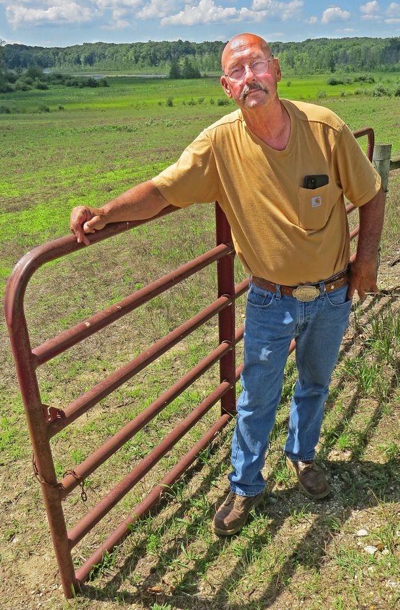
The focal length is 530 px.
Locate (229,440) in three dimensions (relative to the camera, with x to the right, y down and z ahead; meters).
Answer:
(0.17, 0.79, 3.10)

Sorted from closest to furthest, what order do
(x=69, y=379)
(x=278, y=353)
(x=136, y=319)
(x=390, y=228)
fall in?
(x=278, y=353)
(x=69, y=379)
(x=136, y=319)
(x=390, y=228)

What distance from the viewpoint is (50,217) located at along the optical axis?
11.5 metres

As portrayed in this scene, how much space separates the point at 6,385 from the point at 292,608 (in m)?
3.15

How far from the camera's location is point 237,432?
2490 mm

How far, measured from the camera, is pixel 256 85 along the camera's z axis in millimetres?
1972

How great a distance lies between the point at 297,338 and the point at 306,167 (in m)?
0.77

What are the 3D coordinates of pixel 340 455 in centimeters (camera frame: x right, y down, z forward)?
(75, 81, 287)

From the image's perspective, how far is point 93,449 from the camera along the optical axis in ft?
11.2

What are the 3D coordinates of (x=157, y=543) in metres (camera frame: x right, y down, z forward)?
(-0.20, 1.10, 2.45)

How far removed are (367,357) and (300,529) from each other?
1498 millimetres

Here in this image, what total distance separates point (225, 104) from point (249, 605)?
2050 inches

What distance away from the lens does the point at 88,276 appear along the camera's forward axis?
7185mm

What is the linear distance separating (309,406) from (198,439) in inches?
35.7

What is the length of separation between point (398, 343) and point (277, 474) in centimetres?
129

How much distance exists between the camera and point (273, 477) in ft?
9.15

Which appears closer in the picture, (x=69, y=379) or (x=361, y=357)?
(x=361, y=357)

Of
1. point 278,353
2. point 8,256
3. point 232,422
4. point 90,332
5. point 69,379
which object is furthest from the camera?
point 8,256

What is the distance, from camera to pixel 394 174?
12539mm

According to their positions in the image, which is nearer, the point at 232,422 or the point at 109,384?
the point at 109,384

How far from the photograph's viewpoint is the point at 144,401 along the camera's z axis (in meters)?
3.87

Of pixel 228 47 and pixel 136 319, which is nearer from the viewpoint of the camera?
pixel 228 47

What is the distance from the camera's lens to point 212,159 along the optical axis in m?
2.09
